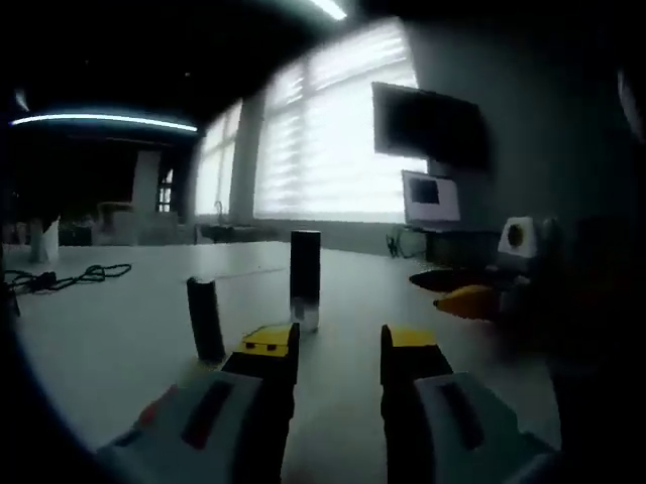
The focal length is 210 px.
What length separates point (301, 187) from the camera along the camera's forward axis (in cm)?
176.6

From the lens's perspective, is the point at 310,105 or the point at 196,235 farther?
the point at 196,235

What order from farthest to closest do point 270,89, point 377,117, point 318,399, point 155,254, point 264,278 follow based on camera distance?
1. point 270,89
2. point 377,117
3. point 155,254
4. point 264,278
5. point 318,399

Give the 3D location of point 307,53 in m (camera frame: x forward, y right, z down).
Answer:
(1.779, -0.266, -2.018)

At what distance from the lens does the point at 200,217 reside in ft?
10.281

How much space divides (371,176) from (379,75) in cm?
86.2

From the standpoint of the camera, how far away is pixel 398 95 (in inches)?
32.15

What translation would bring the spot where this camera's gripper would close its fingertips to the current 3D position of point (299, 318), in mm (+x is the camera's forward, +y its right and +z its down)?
(116, -35, 49)

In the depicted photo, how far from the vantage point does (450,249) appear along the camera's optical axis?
1000 millimetres

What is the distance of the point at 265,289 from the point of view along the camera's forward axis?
39.7cm

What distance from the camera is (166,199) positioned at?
381.5 cm

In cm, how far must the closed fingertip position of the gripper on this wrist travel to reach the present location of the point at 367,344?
12.6

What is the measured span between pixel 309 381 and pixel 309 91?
2195 mm

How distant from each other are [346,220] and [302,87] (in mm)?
1474

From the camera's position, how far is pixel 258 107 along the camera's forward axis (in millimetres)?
2243

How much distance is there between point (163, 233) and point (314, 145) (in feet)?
4.323

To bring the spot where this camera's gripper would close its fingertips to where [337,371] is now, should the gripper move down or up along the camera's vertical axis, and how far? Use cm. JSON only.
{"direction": "down", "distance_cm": 7.4}

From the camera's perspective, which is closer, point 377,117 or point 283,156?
point 377,117

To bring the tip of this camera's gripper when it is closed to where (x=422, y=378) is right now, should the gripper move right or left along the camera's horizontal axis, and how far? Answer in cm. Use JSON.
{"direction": "right", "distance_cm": 3.3}

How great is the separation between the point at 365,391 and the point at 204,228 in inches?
94.22

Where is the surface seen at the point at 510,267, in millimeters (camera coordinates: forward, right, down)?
(194, 219, 41)

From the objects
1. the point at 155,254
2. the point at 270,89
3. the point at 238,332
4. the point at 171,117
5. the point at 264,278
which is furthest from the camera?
the point at 171,117

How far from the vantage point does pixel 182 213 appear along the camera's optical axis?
3.967 meters

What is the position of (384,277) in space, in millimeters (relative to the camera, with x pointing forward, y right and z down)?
(529, 134, 110)

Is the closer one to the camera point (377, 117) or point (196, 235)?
point (377, 117)

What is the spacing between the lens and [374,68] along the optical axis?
132.1cm

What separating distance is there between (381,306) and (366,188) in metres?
1.152
